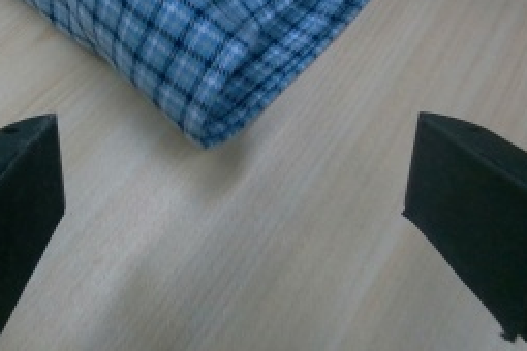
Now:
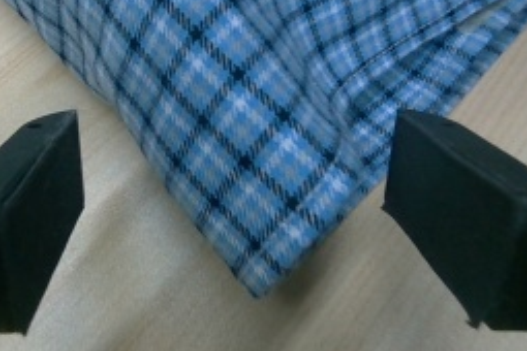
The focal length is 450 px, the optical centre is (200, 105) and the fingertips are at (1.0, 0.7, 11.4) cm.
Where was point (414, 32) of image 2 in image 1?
out of view
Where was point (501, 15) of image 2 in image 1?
out of view
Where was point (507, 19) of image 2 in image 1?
out of view
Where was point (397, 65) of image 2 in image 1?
[295, 2]
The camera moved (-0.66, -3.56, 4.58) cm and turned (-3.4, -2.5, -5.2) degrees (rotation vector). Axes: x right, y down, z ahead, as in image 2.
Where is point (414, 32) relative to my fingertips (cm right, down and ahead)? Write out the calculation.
Match in image 1: out of view, so can't triangulate
Depth: about 12.7 cm
Right of the camera = (x - centre x) * depth / focal length = (414 - 200) * 12.7 / 450 = 6.0 cm
Down from the camera = (y - centre y) * depth / focal length = (32 - 105) * 12.7 / 450 = -2.1 cm
Offset = (right, down, depth) - fingertips = (6.0, -2.1, 12.7) - (1.0, 0.7, 11.4) = (5.0, -2.8, 1.3) cm
Is that point where the fingertips would close? no
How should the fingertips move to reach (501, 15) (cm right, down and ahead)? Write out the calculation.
Match in image 1: out of view, so can't triangulate
Depth: about 13.2 cm
Right of the camera = (x - centre x) * depth / focal length = (501 - 200) * 13.2 / 450 = 8.8 cm
Down from the camera = (y - centre y) * depth / focal length = (15 - 105) * 13.2 / 450 = -2.6 cm
Offset = (right, down, depth) - fingertips = (8.8, -2.6, 13.2) - (1.0, 0.7, 11.4) = (7.8, -3.3, 1.8) cm
Is that point where the fingertips would close? no
